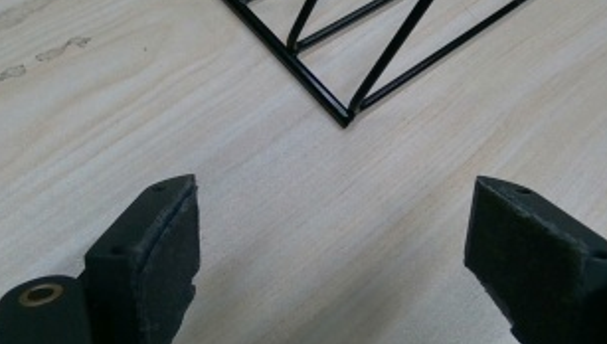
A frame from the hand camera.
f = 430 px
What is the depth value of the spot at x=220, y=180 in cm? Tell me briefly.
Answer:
From where the picture was taken, the spot at x=220, y=180 is about 13.5 centimetres away.
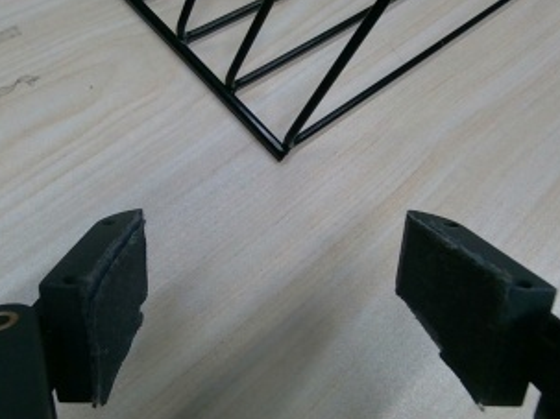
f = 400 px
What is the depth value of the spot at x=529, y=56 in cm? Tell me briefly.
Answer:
From where the picture was taken, the spot at x=529, y=56 is about 19.8 centimetres away.
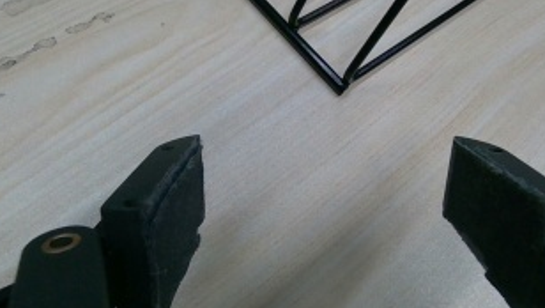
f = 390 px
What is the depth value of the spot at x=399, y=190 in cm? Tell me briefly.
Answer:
From where the picture was taken, the spot at x=399, y=190 is about 13.4 centimetres away.
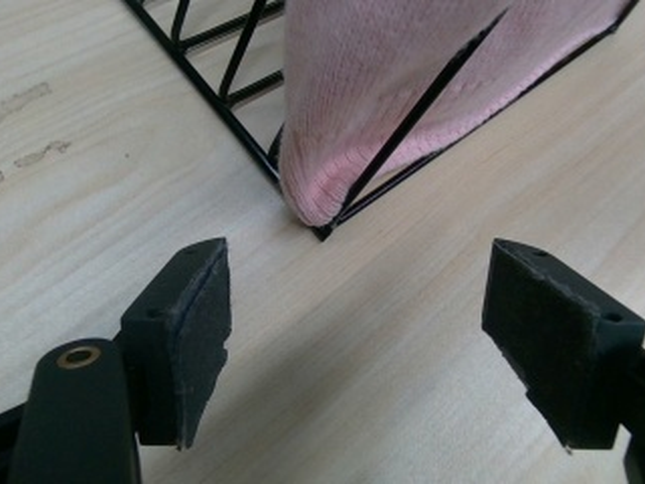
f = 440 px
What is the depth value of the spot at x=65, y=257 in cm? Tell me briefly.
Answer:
From where the picture was taken, the spot at x=65, y=257 is about 14.0 centimetres away.
